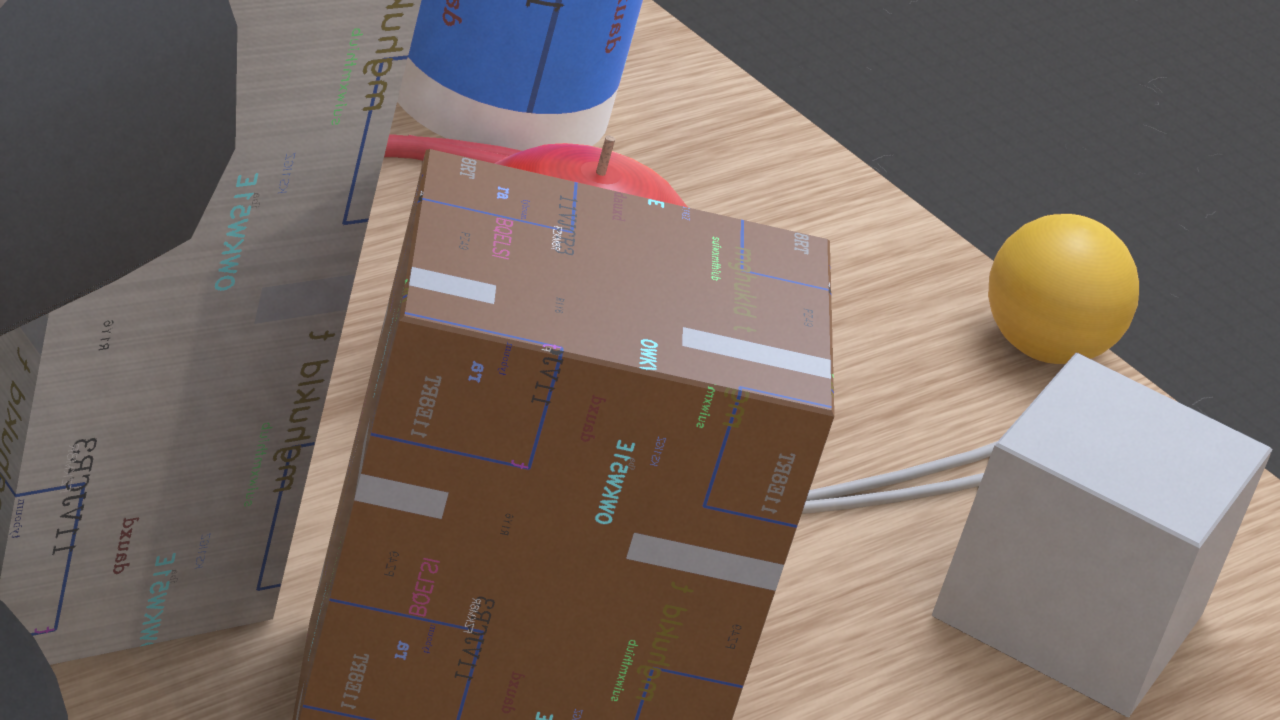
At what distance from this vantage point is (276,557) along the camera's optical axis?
0.802 metres

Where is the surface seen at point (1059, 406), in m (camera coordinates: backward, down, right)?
(-0.867, 0.011, 0.101)

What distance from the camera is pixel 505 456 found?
27.92 inches

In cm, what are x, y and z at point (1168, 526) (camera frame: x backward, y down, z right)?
(-83.6, 3.9, 12.3)

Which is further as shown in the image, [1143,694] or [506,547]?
[1143,694]

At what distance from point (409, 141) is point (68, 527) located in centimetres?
25.3

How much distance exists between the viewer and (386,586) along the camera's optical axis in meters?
0.728

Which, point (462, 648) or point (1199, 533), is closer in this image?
point (462, 648)

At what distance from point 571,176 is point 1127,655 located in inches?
6.97

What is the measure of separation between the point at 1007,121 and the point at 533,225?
1.857m

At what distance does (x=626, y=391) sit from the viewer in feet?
2.295

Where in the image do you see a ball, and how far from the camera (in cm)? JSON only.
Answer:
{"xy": [1063, 288], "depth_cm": 95.9}

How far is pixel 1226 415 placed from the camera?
2309 mm

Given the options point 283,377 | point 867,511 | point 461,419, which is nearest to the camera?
point 461,419

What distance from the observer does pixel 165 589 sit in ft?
2.587

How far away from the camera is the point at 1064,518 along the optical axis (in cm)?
84.7

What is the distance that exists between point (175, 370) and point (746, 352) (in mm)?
124

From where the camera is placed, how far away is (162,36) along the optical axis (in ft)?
2.046
